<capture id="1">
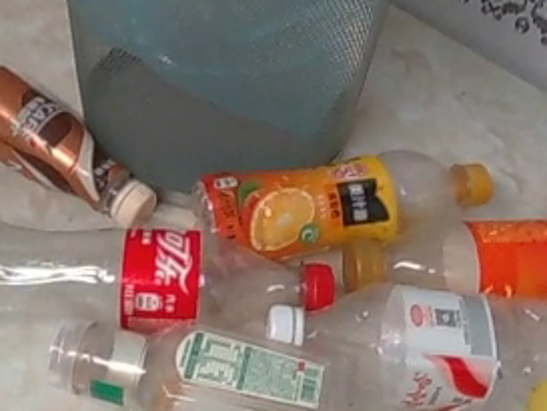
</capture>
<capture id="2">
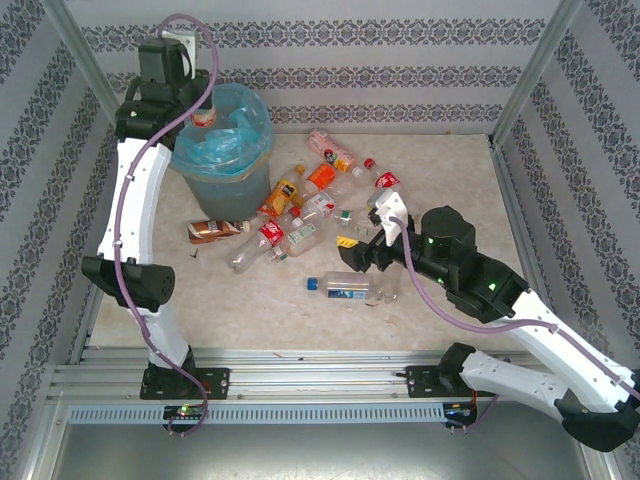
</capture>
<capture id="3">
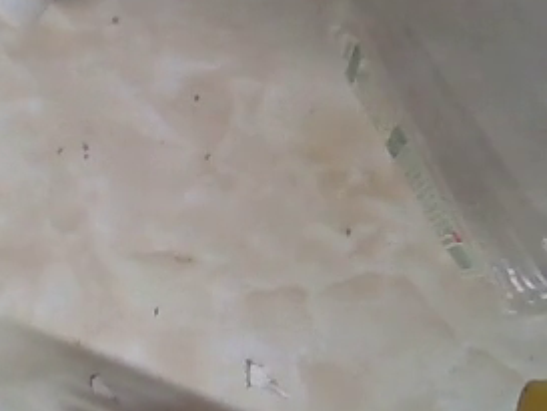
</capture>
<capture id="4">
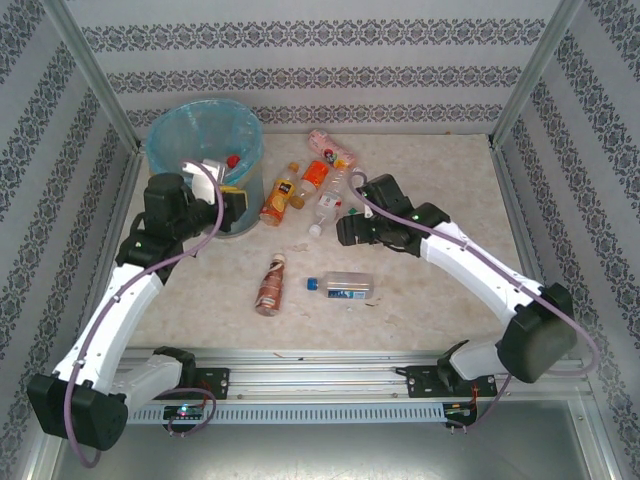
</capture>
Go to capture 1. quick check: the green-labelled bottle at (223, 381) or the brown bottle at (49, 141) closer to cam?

the green-labelled bottle

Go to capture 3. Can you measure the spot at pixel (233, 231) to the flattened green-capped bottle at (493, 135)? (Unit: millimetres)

around 91 millimeters

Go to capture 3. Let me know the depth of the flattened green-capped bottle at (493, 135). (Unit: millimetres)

around 207 millimeters

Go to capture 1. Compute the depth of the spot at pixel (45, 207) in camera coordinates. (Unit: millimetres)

around 555 millimeters

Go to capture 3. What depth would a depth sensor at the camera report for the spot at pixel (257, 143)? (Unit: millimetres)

around 262 millimeters

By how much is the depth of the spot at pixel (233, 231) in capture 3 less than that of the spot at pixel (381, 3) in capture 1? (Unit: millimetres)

232 millimeters

